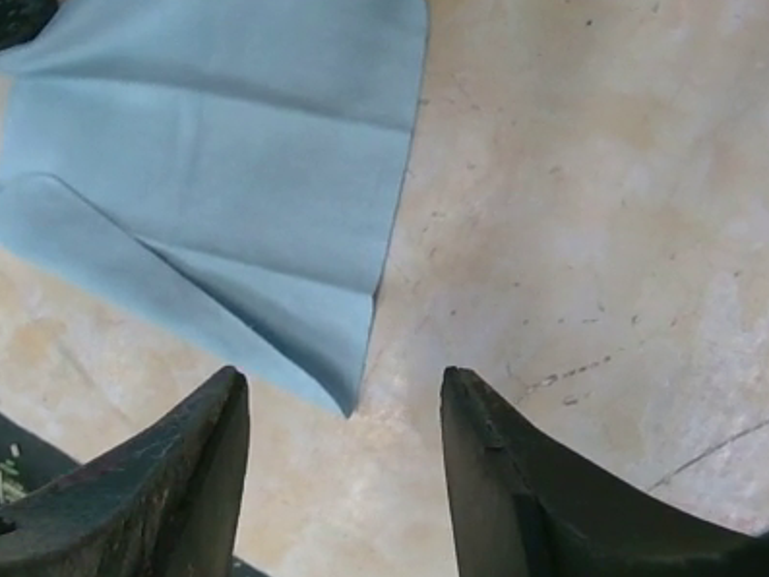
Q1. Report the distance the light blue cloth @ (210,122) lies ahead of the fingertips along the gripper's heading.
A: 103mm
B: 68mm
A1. A: 103mm

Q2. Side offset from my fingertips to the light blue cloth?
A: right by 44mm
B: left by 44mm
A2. B: left by 44mm

